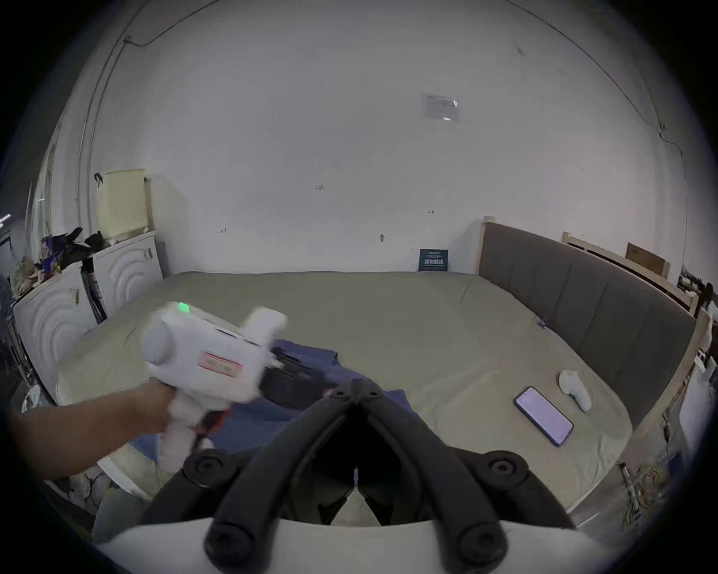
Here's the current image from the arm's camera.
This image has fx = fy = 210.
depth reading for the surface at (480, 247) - 1.102 m
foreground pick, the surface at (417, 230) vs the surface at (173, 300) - the surface at (173, 300)
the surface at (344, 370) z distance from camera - 0.476 m
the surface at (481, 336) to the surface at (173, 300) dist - 1.299 m
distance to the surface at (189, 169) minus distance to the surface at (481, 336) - 0.399 m
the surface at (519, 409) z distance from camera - 0.324 m
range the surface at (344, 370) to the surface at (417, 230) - 0.910 m
